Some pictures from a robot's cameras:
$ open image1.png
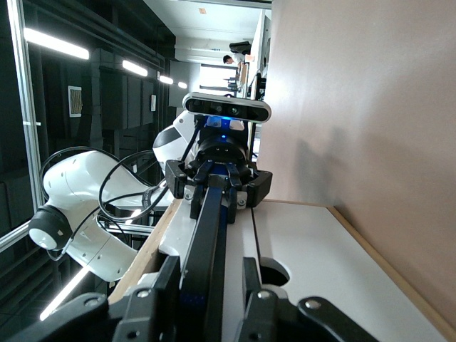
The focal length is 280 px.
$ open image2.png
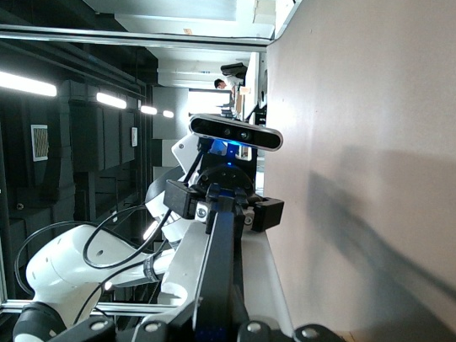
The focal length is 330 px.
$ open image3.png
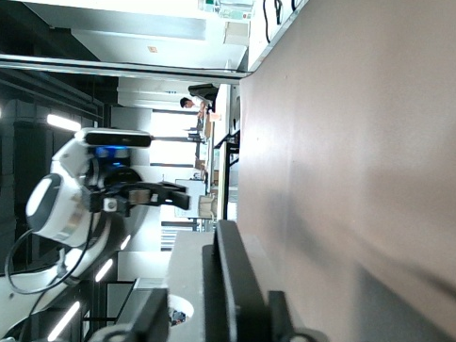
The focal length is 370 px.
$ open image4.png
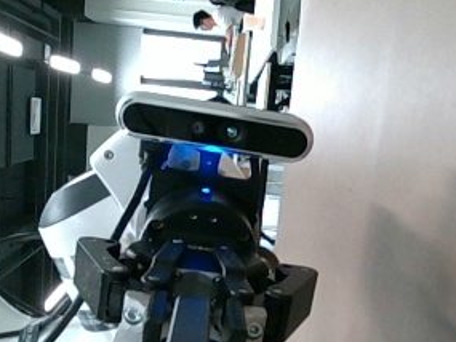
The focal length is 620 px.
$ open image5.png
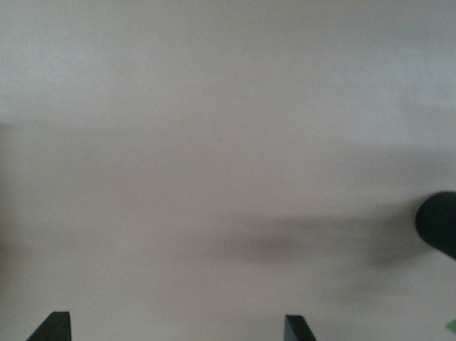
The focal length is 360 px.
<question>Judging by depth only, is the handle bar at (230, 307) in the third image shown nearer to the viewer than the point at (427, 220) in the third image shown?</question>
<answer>Yes</answer>
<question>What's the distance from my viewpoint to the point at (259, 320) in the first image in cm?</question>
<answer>9.5</answer>
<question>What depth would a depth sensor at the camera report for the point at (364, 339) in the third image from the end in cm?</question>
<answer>33.1</answer>
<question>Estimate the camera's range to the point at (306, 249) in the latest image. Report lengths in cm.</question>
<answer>61.0</answer>
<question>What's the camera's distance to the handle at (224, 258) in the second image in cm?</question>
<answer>17.0</answer>
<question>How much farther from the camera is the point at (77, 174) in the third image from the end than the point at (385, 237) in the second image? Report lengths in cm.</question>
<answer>25.6</answer>
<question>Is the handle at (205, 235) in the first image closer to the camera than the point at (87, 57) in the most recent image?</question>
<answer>Yes</answer>
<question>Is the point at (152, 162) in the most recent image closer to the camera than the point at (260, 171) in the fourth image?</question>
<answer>No</answer>
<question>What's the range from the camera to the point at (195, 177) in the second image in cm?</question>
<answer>34.0</answer>
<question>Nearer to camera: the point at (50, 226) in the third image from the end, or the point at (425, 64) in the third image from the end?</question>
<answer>point at (425, 64) in the third image from the end</answer>
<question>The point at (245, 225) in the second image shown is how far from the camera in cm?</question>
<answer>29.6</answer>
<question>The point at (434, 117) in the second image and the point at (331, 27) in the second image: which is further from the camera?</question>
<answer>point at (331, 27) in the second image</answer>
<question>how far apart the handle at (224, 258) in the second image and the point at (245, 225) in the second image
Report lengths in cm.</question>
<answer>12.7</answer>
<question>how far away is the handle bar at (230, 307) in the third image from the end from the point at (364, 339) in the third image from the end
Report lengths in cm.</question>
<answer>24.5</answer>
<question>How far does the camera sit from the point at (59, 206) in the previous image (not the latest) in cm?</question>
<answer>46.7</answer>
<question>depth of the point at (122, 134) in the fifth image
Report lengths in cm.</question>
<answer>57.2</answer>
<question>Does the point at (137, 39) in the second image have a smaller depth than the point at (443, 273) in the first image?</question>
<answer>No</answer>
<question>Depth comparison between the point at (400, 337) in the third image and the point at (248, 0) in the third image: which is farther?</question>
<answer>point at (248, 0) in the third image</answer>
